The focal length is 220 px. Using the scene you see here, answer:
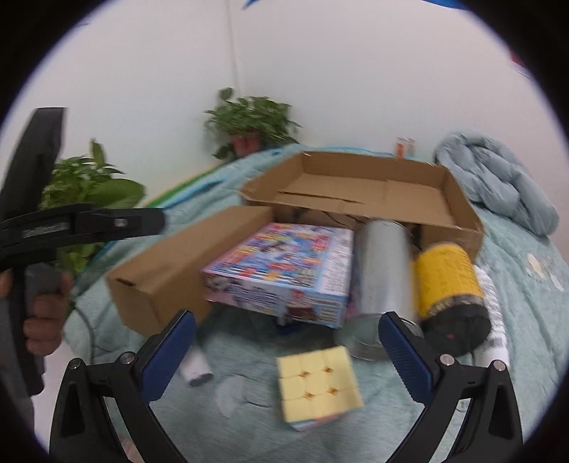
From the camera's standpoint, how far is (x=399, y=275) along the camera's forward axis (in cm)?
18.5

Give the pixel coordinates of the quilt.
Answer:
[516, 303]

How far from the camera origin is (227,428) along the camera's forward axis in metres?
0.14

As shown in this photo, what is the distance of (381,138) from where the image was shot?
2.914 feet

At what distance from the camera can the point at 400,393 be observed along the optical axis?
6.00 inches

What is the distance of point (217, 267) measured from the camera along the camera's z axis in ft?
0.66

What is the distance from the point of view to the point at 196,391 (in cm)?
17.7

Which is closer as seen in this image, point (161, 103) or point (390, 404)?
point (390, 404)

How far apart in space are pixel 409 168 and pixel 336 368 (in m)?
0.52

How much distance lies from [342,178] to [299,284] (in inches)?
18.90

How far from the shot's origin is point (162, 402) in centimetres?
16.1

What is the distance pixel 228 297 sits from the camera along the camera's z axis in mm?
193

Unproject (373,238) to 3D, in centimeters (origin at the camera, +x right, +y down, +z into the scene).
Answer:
(9.9, -0.9, 23.3)

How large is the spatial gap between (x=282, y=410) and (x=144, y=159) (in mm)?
965

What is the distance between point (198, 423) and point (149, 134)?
38.49 inches

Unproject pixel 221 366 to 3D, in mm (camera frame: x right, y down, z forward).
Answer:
(-69, 129, 204)

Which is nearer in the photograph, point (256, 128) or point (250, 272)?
point (250, 272)

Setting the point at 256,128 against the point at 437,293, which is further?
the point at 256,128
